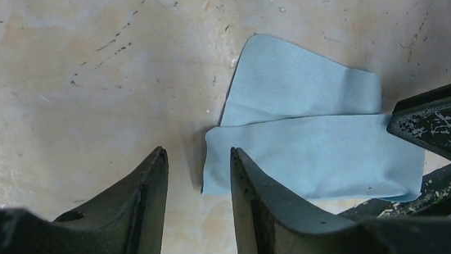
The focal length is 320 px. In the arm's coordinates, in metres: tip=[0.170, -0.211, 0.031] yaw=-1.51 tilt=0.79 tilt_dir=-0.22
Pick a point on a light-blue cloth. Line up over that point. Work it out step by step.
Light-blue cloth: pixel (325, 156)
Where the gripper would land: (189, 146)
Gap right in the picture ≈ 0.085 m
Gap up in the picture ≈ -0.011 m
Picture right, in the arm's axes = (cos(yaw), sin(yaw)) = (cos(-1.51), sin(-1.51)) = (0.061, -0.998)
Picture up, in the arm's axes = (-sin(yaw), cos(yaw)) = (0.998, 0.061)
Move = gap right * picture right + gap up * picture up = 0.085 * (0.061, -0.998) + (-0.011) * (0.998, 0.061) = (-0.006, -0.086) m
Goal = tip + move = (0.170, -0.211) + (-0.006, -0.086) = (0.164, -0.297) m
Length of the move = sqrt((-0.006)^2 + (-0.086)^2) = 0.086 m
Lined up before the move (within 0.02 m)? 0.086 >= 0.02, so no
